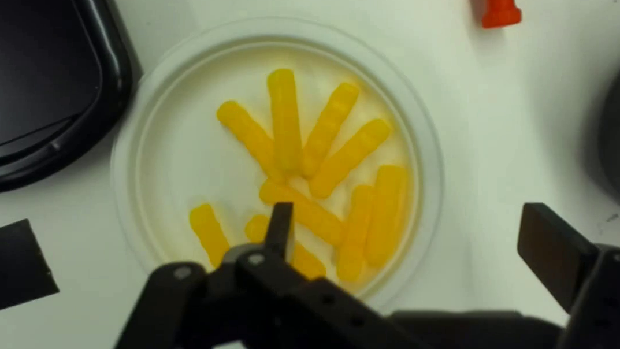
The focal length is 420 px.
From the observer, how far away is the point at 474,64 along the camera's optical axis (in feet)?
0.69

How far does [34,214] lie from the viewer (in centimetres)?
25.9

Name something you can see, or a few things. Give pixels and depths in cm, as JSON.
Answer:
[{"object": "fries", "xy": [286, 123], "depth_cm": 22.0}, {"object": "plate", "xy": [177, 152], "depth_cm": 24.0}]

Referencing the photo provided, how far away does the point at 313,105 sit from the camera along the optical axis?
224 mm

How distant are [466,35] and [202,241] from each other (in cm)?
18.1

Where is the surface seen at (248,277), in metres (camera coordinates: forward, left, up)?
(0.110, 0.016, -0.026)

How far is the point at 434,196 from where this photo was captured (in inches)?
8.82

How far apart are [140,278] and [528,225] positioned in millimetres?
217

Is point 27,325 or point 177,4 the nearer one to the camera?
point 177,4

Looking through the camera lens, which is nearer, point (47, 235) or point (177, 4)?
point (177, 4)

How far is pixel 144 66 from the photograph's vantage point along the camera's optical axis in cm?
23.0

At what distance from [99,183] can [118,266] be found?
5.2cm

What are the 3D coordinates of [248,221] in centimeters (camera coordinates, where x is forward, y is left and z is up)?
(24.5, 3.5, -2.7)

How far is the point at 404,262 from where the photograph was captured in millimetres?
231

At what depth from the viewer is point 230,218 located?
0.25 m

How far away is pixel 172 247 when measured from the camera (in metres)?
0.25

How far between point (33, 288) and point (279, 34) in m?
0.22

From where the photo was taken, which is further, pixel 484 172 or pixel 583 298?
pixel 484 172
